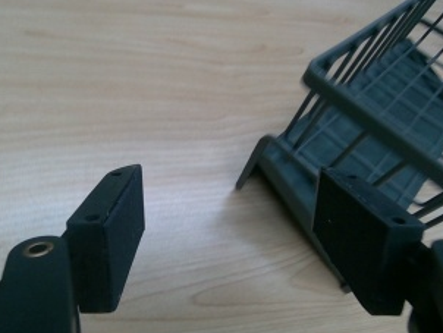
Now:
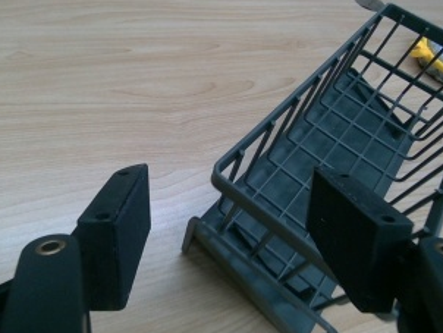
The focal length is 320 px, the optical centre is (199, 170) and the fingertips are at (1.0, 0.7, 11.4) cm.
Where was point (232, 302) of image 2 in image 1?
[287, 240]
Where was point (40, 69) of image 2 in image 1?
[97, 12]
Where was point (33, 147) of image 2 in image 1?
[90, 78]
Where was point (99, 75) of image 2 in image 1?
[153, 24]
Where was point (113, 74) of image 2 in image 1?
[167, 24]
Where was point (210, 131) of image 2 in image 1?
[261, 86]
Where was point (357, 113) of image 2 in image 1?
[414, 77]
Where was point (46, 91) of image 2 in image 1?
[103, 31]
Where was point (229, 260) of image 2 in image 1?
[295, 188]
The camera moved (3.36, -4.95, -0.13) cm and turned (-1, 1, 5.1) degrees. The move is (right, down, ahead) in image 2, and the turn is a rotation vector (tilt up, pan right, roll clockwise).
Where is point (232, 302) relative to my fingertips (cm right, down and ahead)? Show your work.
Match in image 1: (287, 240)
Lens distortion: small
With the camera's turn undone = (287, 240) rotated by (1, -1, -5.1) degrees = (286, 226)
Disparity in y = 226 - 302 = -76 px
Pixels from centre = 226 - 170 = 56 px
Depth = (focal length × move down - pixels from centre × move ahead) / disparity = (320 × (-4.95) - 56 × (-0.13)) / (-76) = (-1584 - (-7.28)) / (-76) = -1576.72 / (-76) = 20.7 cm
Right of the camera = (x - centre x) × depth / focal length = (232 - 199) × 20.7 / 320 = 2.1 cm
Down from the camera = (y - centre y) × depth / focal length = (302 - 170) × 20.7 / 320 = 8.5 cm
From the fingertips = (right, down, depth) - fingertips = (2.1, 8.5, 20.7) - (1.0, 0.7, 11.4) = (1.1, 7.8, 9.3) cm
Is that point where the fingertips would close? no
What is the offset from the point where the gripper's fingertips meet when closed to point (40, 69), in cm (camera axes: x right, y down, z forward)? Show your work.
Match in image 1: (97, 12)
Lens distortion: small
With the camera's turn undone = (97, 12) rotated by (1, -1, -5.1) degrees = (76, 14)
Disparity in y = 14 - 69 = -55 px
Pixels from centre = 14 - 170 = -156 px
Depth = (focal length × move down - pixels from centre × move ahead) / disparity = (320 × (-4.95) - (-156) × (-0.13)) / (-55) = (-1584 - 20.28) / (-55) = -1604.28 / (-55) = 29.2 cm
Right of the camera ≈ -14.7 cm
Down from the camera ≈ -9.3 cm
From the fingertips = (right, down, depth) - fingertips = (-14.7, -9.3, 29.2) - (1.0, 0.7, 11.4) = (-15.7, -10.0, 17.8) cm
Is that point where the fingertips would close? no
